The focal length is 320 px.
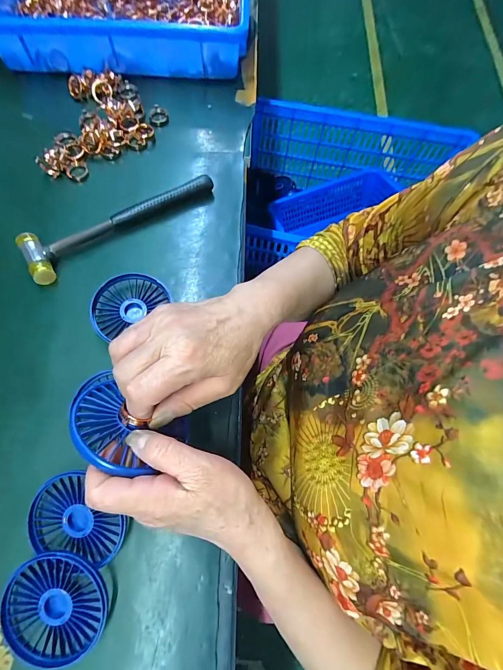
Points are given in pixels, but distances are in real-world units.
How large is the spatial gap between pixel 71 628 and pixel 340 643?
21.9 centimetres

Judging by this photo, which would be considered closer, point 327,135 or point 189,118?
point 189,118

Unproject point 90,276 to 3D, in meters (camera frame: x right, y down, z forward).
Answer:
(-0.187, -0.063, 0.356)

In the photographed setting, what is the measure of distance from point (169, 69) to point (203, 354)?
48.9 cm

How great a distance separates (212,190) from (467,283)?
1.087ft

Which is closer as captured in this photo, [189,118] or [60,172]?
[60,172]

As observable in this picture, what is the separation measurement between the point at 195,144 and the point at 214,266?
0.192 meters

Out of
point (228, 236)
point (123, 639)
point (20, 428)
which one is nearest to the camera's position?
point (123, 639)

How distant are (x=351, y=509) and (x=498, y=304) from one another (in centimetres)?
14.3

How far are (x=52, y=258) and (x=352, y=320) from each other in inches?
13.10

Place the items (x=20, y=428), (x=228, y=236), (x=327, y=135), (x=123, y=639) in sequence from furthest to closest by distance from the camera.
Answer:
(x=327, y=135) > (x=228, y=236) > (x=20, y=428) > (x=123, y=639)

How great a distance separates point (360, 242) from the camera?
329 mm

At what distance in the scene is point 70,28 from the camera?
43.4 centimetres

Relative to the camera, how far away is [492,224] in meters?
0.200

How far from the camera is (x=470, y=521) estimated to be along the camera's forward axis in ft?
0.499

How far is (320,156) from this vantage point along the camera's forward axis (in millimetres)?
1146

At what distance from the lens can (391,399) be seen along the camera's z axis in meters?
0.208

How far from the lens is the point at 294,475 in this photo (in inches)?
10.03

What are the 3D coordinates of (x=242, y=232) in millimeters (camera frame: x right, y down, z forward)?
(-16, -123, 416)

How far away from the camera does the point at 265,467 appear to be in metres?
0.334

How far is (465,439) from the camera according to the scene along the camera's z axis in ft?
0.531

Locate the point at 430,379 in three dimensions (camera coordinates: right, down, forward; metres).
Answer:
(0.101, 0.028, 0.190)

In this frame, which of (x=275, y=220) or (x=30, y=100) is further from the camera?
(x=275, y=220)
